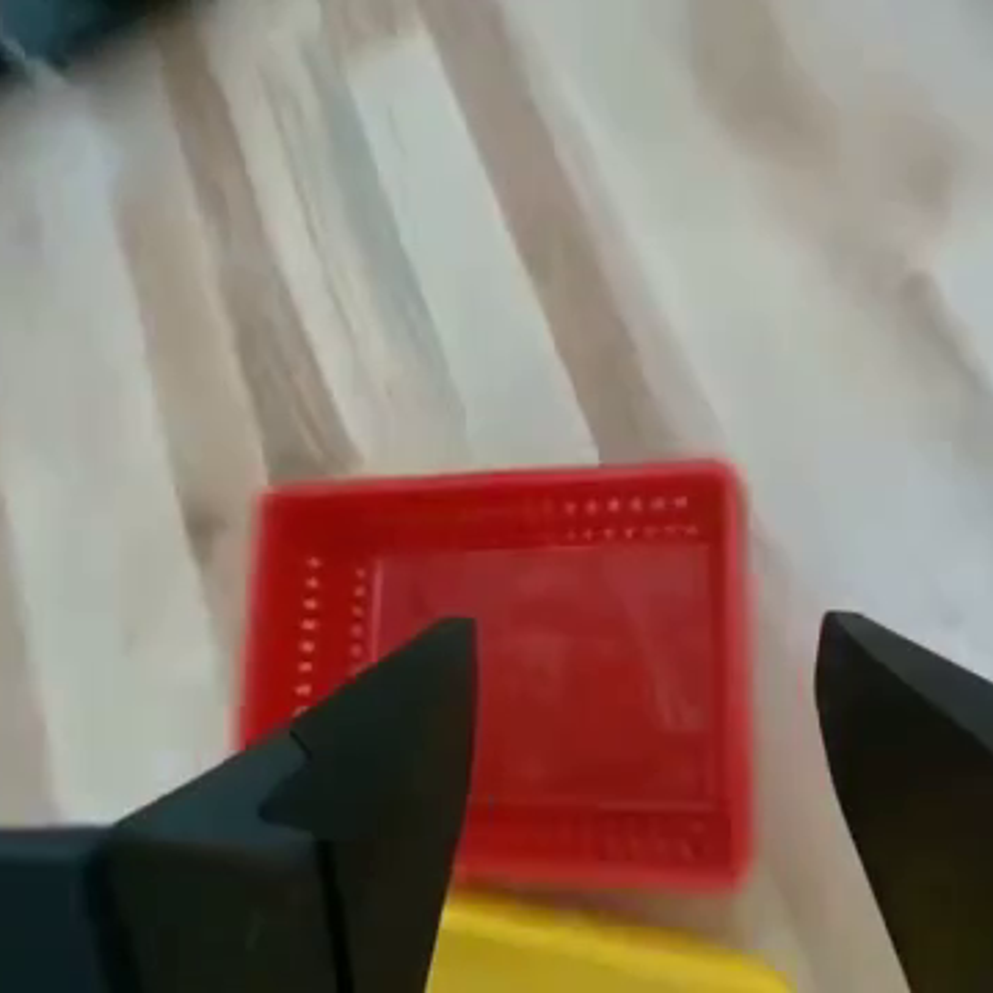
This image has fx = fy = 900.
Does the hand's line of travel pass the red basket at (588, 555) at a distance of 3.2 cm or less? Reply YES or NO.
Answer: NO
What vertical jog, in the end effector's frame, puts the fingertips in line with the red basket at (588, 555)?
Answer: down: 6.6 cm
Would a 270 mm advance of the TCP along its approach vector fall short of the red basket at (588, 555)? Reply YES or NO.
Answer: NO
